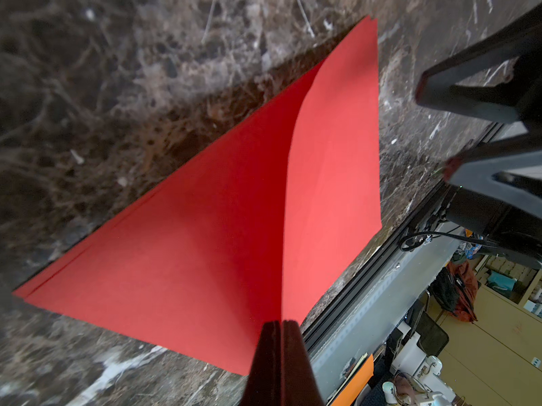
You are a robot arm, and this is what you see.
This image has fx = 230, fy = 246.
Query: What distance separates the spot at x=22, y=128 from the camera?
Result: around 6.3 centimeters
Query: camera to the spot at x=335, y=354 distance pls
Result: around 35.7 centimeters
Query: Estimate the camera's range to the spot at x=202, y=223.
Result: around 10.6 centimeters
Query: What's the straight distance from the spot at x=30, y=379 over to the spot at x=535, y=15?
Result: around 25.1 centimeters
Query: please estimate depth for the spot at x=30, y=379
Result: around 9.3 centimeters
Query: Estimate how far from the lens the spot at x=535, y=15 is.
Result: around 9.3 centimeters
Query: Please tell me the depth of the spot at x=86, y=274 as seen from the camera.
Result: around 8.8 centimeters
Query: Let me check the distance from the spot at x=202, y=223 to the spot at x=135, y=250.
Result: around 2.8 centimeters
